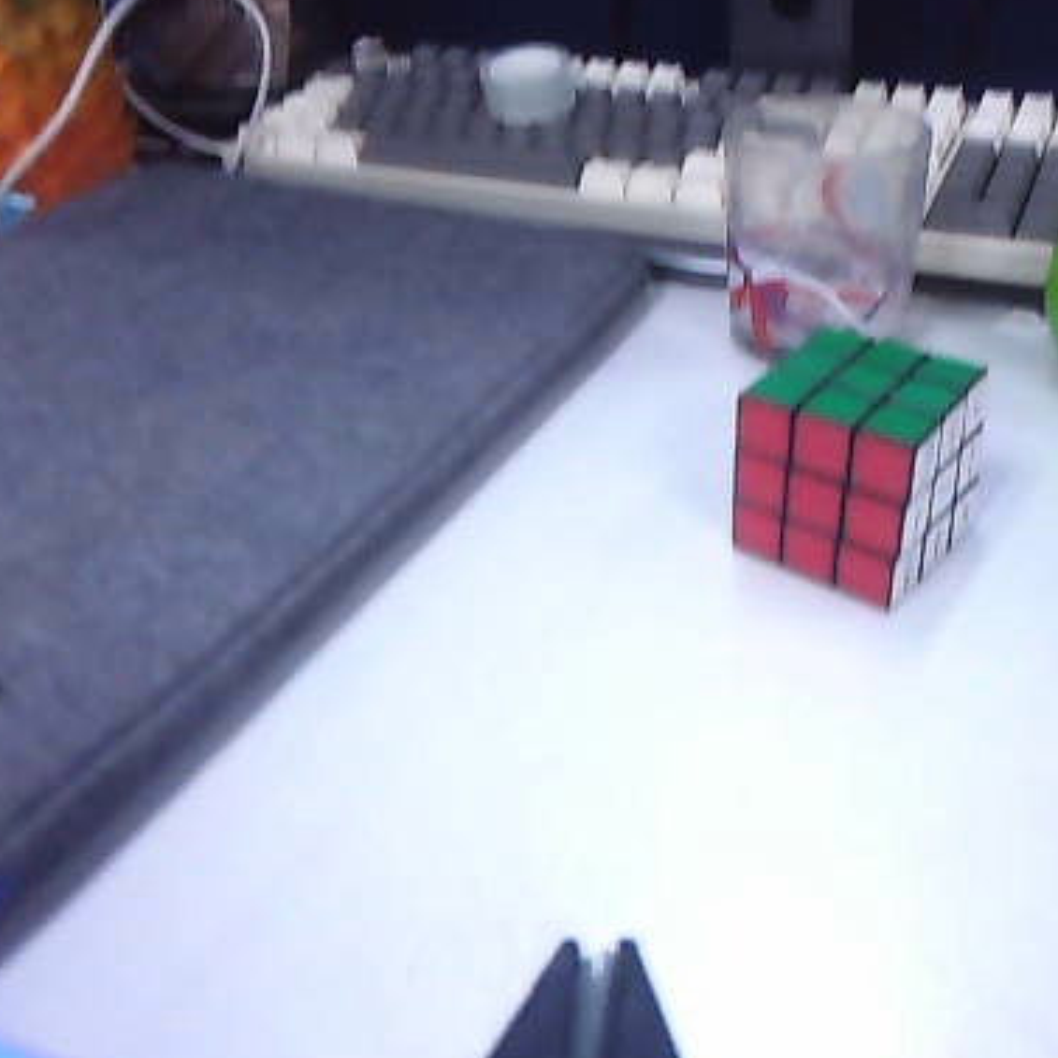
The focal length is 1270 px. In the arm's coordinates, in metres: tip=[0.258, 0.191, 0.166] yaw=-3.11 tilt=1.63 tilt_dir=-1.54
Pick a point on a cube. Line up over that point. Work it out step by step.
Cube: at (857, 430)
Spot straight below the gripper: below the image
Gap right in the image ~ 0.044 m
Gap up in the image ~ 0.247 m
Image right, in the arm's axes = (cos(yaw), sin(yaw)) = (cos(-3.11), sin(-3.11)) = (-1.000, -0.032)
Image up, in the arm's axes = (-sin(yaw), cos(yaw)) = (0.032, -1.000)
Move = gap right * image right + gap up * image up = 0.044 * (-1.000, -0.032) + 0.247 * (0.032, -1.000) = (-0.036, -0.248) m
Target = tip + move = (0.258, 0.191) + (-0.036, -0.248) = (0.222, -0.057) m
Length of the move = sqrt((-0.036)**2 + (-0.248)**2) = 0.251 m
Lined up already (within 0.02 m)? 0.251 >= 0.02, so no
